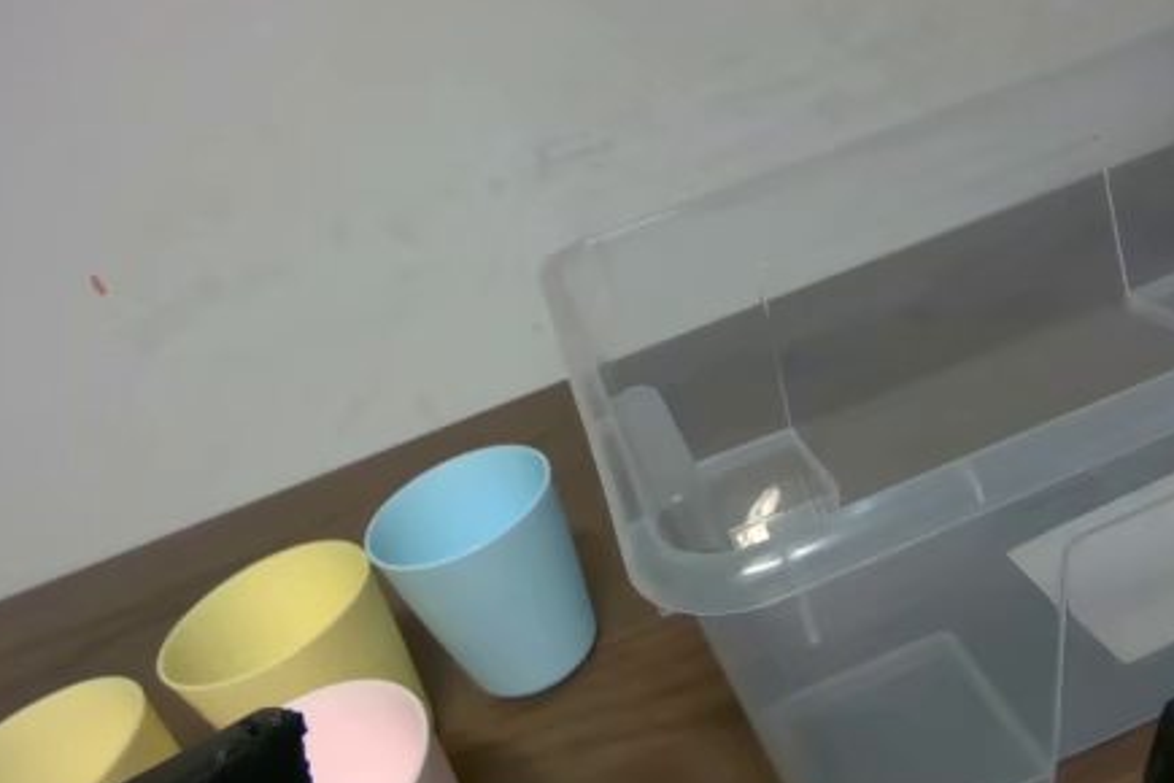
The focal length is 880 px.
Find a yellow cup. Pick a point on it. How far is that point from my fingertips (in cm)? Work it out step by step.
Where the fingertips would meet: pixel (702, 749), depth ≈ 9.5 cm
Yellow cup: pixel (292, 611), depth ≈ 34.8 cm
Ahead = object depth - fingertip depth = 34.8 - 9.5 = 25.3 cm
Right of the fingertips ≈ -16.6 cm
Down from the fingertips ≈ 3.5 cm
Distance = sqrt(ahead^2 + right^2 + down^2) = sqrt(25.3^2 + (-16.6)^2 + 3.5^2) = 30.5 cm
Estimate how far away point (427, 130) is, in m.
0.53
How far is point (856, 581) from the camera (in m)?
0.19
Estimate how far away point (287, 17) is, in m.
0.49
